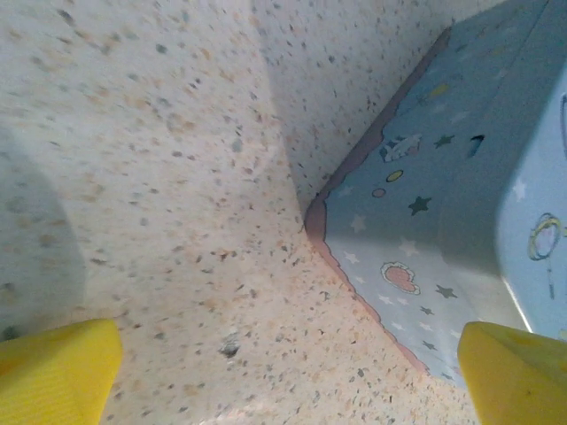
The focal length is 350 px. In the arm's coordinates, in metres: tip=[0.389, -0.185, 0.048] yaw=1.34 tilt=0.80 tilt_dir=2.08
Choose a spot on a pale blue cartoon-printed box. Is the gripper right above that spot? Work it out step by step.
Pale blue cartoon-printed box: pixel (438, 219)
Spot straight below the gripper: (227, 311)
Error right in the image ≈ 0.029 m
Error up in the image ≈ 0.033 m
Image right, in the arm's axes = (cos(yaw), sin(yaw)) = (cos(1.34), sin(1.34)) = (0.229, 0.973)
Image up, in the arm's axes = (-sin(yaw), cos(yaw)) = (-0.973, 0.229)
Move = error right * image right + error up * image up = 0.029 * (0.229, 0.973) + 0.033 * (-0.973, 0.229) = (-0.025, 0.036) m
Goal = tip + move = (0.389, -0.185) + (-0.025, 0.036) = (0.364, -0.149) m
Length of the move = sqrt((-0.025)^2 + 0.036^2) = 0.044 m
Lined up (within 0.02 m)? 0.044 >= 0.02, so no
